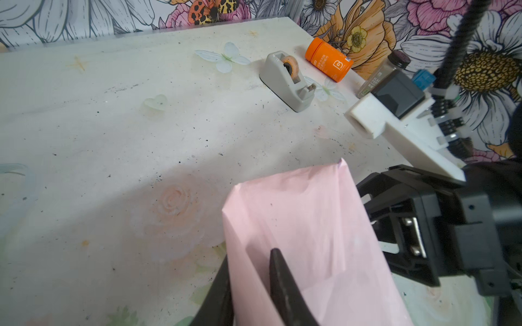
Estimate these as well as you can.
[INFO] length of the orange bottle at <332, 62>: 11 cm.
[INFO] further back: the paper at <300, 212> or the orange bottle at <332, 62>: The orange bottle.
